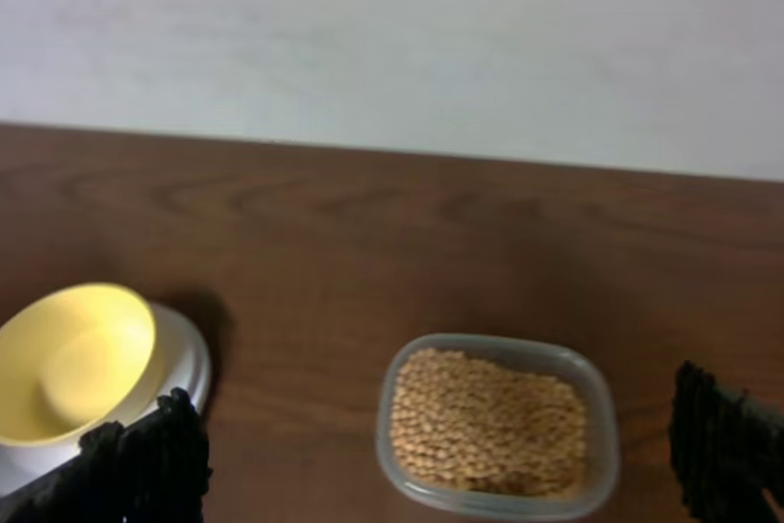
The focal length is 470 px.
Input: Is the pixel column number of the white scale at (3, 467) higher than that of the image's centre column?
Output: No.
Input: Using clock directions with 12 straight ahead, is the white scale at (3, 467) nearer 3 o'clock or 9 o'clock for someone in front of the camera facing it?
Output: 3 o'clock.
